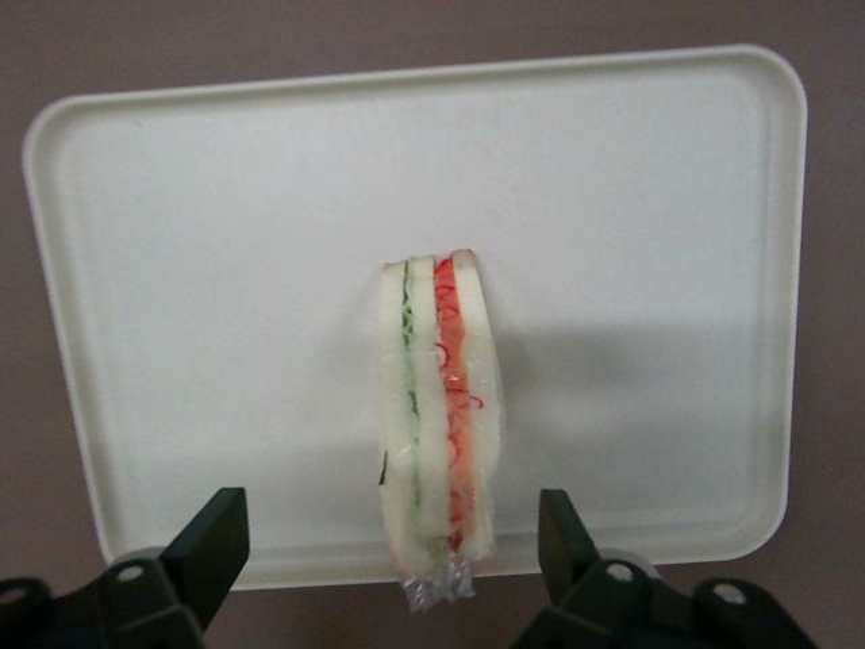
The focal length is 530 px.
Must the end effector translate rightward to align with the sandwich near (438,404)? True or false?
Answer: True
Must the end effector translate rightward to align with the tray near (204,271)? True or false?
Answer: False
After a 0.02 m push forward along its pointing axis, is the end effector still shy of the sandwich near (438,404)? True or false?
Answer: True
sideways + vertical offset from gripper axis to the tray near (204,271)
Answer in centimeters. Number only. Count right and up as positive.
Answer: [-10.7, 6.5]
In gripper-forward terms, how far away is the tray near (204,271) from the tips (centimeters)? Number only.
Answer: 12.1
